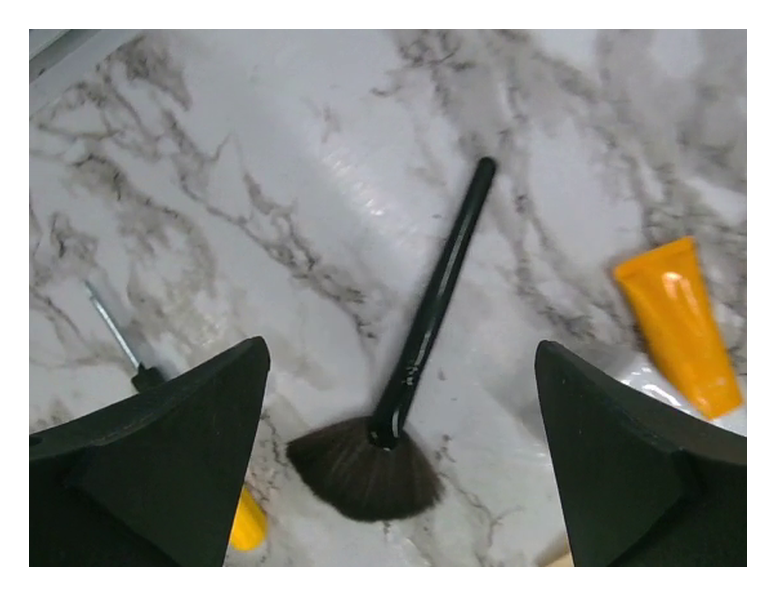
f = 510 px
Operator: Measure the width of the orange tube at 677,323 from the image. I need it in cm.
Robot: 3.6 cm
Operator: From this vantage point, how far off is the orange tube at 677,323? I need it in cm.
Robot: 25.5 cm
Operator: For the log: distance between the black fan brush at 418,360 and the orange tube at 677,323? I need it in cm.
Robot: 13.3 cm
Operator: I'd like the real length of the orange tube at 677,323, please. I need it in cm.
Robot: 9.2 cm
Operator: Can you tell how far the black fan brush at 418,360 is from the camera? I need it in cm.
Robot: 25.0 cm
